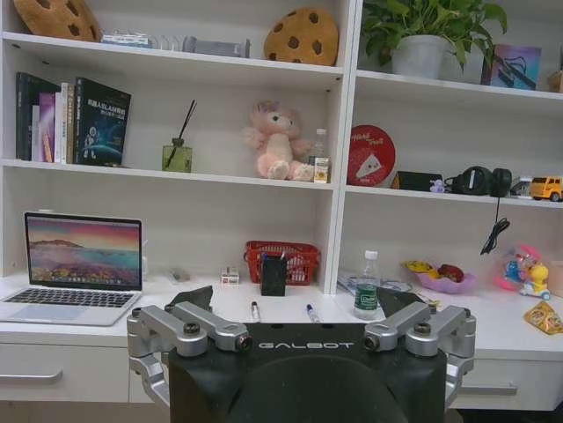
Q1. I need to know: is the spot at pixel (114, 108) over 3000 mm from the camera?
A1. no

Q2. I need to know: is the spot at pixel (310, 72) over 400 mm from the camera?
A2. yes

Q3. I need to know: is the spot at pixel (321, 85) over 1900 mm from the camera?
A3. no

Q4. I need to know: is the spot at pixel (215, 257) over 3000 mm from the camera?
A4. no

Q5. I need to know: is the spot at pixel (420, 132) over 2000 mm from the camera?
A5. no

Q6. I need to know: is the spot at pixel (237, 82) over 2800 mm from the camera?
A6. no

